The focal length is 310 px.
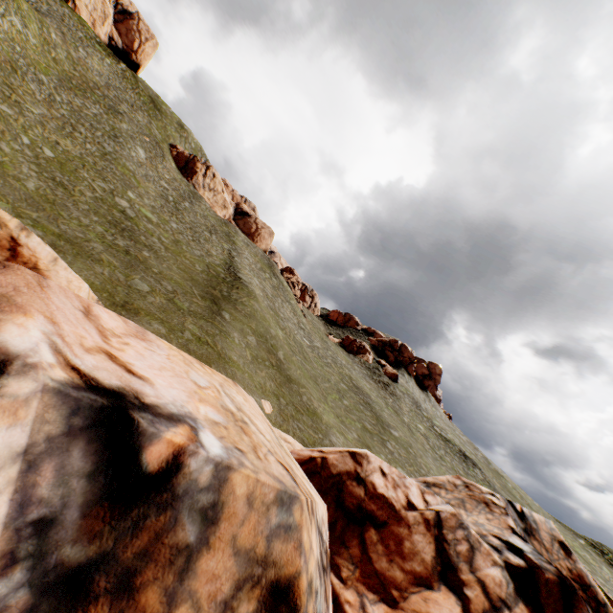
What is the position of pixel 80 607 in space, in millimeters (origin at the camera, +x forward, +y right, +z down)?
(2141, -1575, 2104)

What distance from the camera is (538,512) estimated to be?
50.7 metres

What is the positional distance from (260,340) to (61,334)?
73.0ft

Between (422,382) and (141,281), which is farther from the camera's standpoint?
(422,382)

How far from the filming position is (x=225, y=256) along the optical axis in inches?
1475

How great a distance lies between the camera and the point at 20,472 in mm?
2061

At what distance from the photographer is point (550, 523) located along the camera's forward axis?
44.3ft

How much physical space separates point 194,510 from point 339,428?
21.9m

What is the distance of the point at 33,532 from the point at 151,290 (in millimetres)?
18866

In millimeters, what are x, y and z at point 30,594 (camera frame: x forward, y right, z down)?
(1979, -1785, 1859)

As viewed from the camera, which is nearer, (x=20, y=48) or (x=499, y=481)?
(x=20, y=48)

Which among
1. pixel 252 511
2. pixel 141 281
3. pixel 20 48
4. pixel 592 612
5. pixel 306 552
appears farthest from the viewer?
pixel 20 48

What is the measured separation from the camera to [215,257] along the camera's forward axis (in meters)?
34.6

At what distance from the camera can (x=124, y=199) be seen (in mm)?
27938

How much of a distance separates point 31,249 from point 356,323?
62.3 meters

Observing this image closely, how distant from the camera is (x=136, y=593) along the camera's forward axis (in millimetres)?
2389

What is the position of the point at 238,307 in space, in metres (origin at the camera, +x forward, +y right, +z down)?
(26.62, -5.95, 0.12)

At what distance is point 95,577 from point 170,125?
79.5 meters

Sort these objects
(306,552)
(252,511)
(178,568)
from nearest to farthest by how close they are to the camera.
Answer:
(178,568) → (252,511) → (306,552)

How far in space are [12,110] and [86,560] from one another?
109ft

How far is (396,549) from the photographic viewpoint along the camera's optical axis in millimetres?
8812

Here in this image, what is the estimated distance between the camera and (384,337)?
65.7m

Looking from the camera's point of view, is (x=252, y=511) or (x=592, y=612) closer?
(x=252, y=511)
